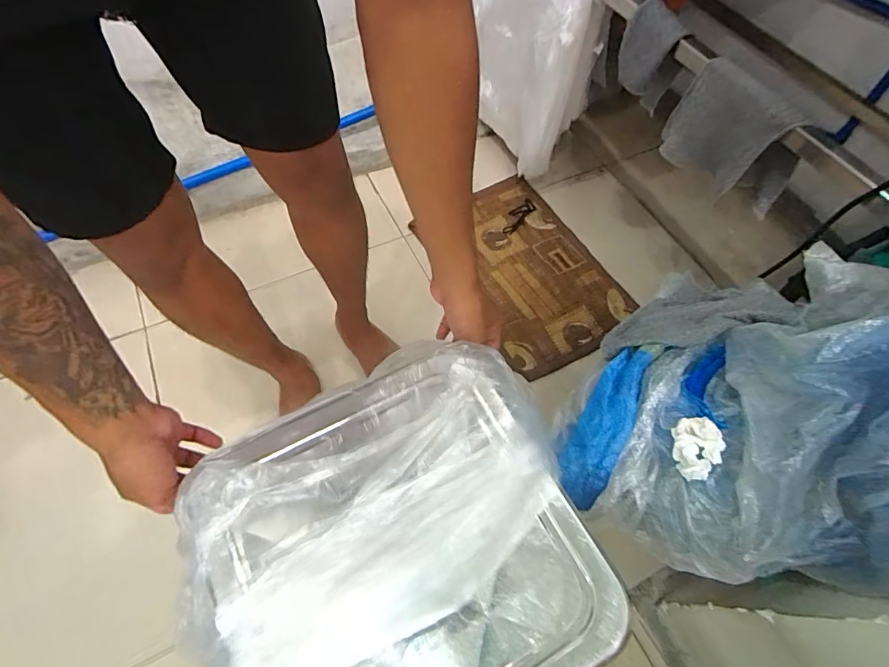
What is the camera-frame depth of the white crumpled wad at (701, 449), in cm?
44.9
